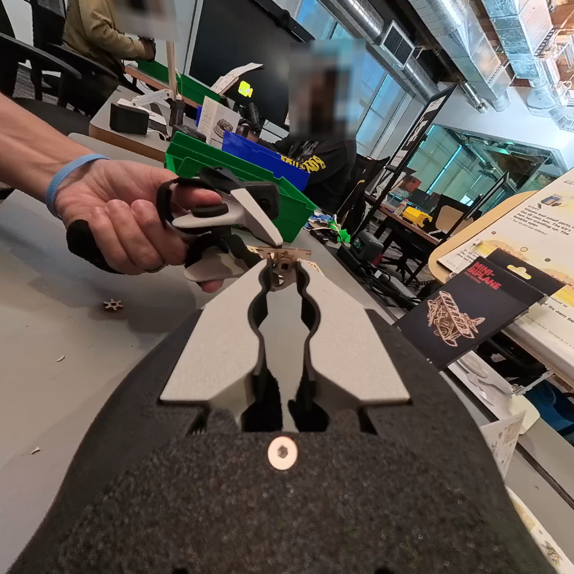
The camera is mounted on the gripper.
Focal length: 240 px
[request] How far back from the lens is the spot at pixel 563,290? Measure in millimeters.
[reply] The spot at pixel 563,290 is at a depth of 342 mm.
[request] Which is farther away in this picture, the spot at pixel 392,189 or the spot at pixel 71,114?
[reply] Of the spot at pixel 392,189 and the spot at pixel 71,114, the camera is farther from the spot at pixel 392,189.
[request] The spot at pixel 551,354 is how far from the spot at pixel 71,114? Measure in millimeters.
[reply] The straight-line distance between the spot at pixel 71,114 and the spot at pixel 551,354 is 1779 mm.
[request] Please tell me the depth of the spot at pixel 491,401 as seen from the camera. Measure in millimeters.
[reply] From the lens, the spot at pixel 491,401 is about 390 mm away.
